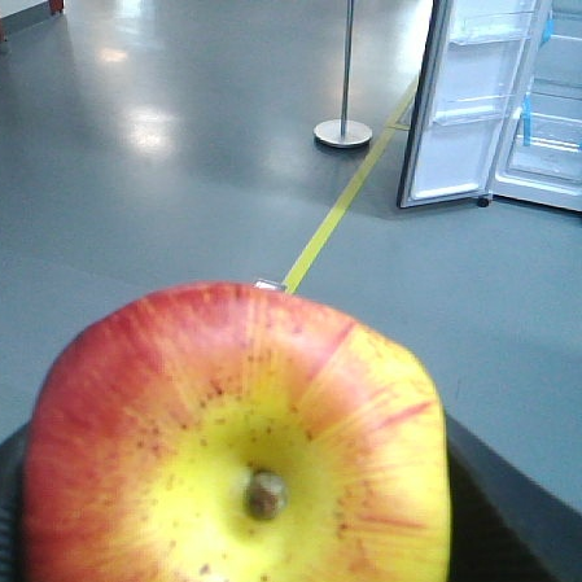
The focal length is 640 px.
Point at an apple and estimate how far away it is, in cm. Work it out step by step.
Pixel: (237, 447)
Opposite edges: (26, 452), (445, 452)
Apparent size = 445 − 26 = 419 px
Physical size ≈ 6.0 cm
Distance = focal length × physical size / apparent size = 640 × 6.0 / 419 = 9.2 cm
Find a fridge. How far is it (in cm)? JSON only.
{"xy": [528, 81], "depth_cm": 226.4}
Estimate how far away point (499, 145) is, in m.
2.389
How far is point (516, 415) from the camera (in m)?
1.686
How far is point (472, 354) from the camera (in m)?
1.865
